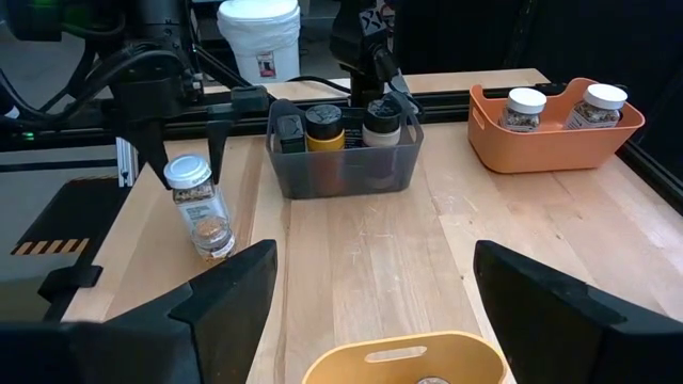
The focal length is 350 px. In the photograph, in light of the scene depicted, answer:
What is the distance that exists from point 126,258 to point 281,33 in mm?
1865

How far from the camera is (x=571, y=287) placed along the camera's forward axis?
0.07m

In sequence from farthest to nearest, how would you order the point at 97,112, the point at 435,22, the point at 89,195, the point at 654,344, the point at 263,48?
the point at 263,48, the point at 89,195, the point at 435,22, the point at 97,112, the point at 654,344

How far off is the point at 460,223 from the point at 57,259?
1679 millimetres

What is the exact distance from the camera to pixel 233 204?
18.30 inches

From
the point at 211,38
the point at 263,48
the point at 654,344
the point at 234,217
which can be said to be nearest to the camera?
the point at 654,344

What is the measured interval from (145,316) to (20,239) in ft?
6.58

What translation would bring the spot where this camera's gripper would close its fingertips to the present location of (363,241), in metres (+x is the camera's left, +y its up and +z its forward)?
(-0.013, -0.039, 0.305)

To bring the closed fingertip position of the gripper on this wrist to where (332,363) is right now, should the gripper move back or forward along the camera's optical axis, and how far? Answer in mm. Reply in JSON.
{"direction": "forward", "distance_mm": 138}

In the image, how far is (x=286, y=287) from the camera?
371mm

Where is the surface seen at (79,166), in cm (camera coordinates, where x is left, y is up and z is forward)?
(142.8, 14.4, 185.2)

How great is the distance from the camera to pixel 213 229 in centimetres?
35.8

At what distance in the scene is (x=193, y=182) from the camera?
0.35 metres

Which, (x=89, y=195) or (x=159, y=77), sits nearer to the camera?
(x=159, y=77)

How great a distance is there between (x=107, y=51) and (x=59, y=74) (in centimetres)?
301.9

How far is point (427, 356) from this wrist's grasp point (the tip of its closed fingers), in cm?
19.5

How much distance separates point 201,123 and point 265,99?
30.5 centimetres

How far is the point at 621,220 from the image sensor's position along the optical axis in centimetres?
42.7

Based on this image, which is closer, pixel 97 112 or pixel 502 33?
pixel 97 112

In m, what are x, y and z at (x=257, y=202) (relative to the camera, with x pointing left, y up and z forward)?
(0.116, -0.011, 0.467)

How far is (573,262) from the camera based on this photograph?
15.13 inches

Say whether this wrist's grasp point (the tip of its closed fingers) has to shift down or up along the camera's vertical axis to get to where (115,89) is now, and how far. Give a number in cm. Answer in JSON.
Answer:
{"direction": "up", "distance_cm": 10.3}

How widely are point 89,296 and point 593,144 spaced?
0.63 metres

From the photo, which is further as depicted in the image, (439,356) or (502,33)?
(502,33)

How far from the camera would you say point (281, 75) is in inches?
86.11

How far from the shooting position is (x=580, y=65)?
3.828 feet

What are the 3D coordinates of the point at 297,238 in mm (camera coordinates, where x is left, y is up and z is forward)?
(56, -54, 419)
